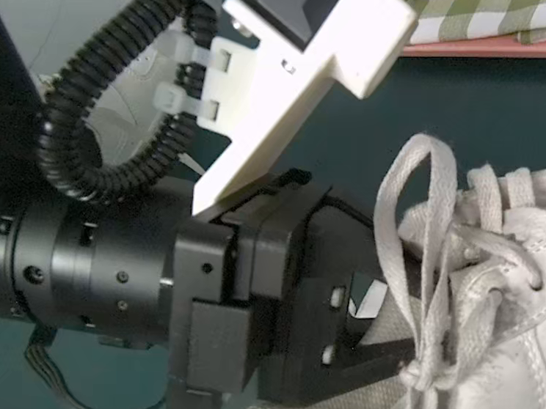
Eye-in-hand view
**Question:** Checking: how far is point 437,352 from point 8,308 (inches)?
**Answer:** 5.6 in

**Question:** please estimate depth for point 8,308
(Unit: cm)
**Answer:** 19.7 cm

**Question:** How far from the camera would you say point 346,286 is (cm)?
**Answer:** 17.2 cm

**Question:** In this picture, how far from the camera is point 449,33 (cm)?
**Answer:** 34.4 cm

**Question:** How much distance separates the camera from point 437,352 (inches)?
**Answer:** 5.2 in

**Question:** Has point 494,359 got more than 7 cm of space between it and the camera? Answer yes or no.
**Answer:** yes

